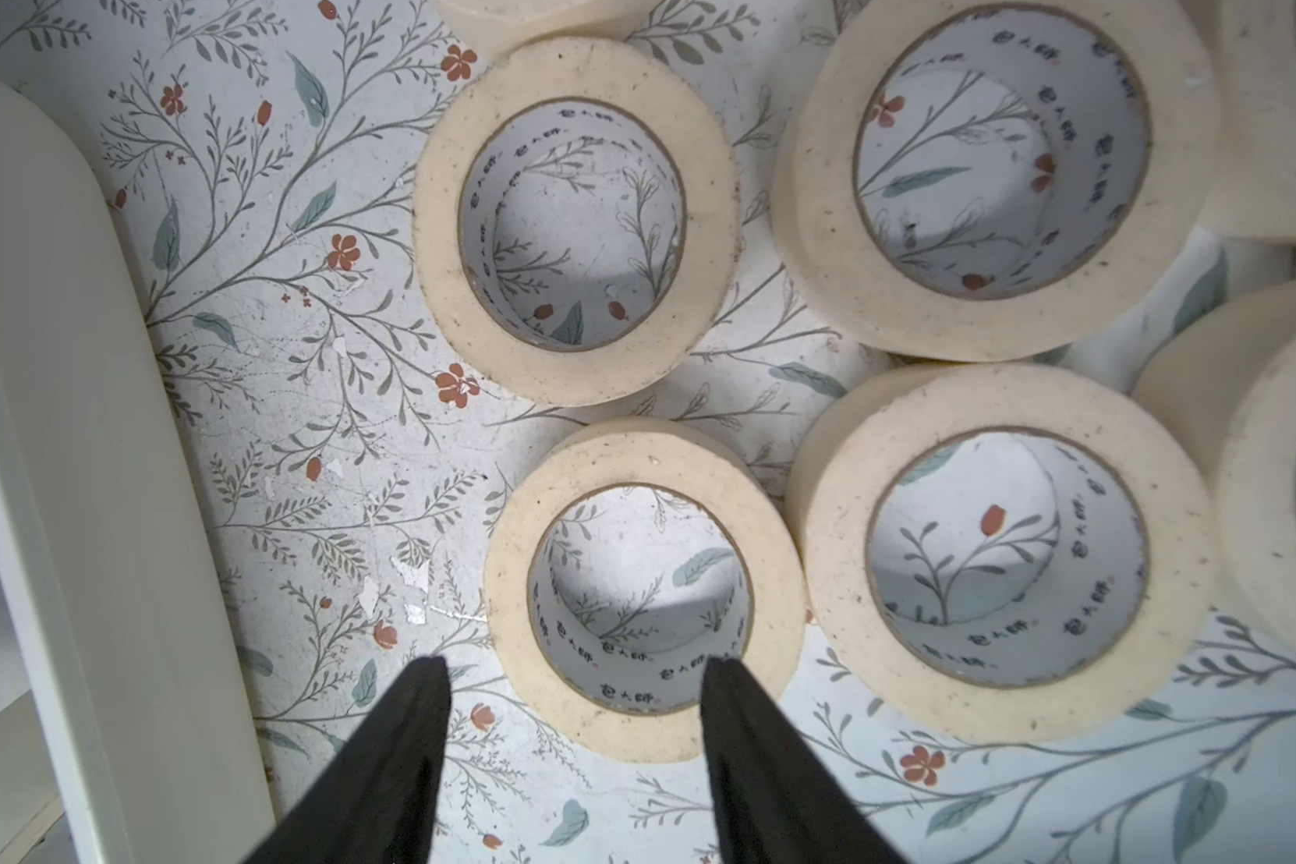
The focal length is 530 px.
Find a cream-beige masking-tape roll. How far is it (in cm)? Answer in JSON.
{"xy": [641, 573], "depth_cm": 22.8}
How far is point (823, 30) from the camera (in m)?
0.20
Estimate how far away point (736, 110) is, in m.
0.21
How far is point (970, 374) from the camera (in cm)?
16.7
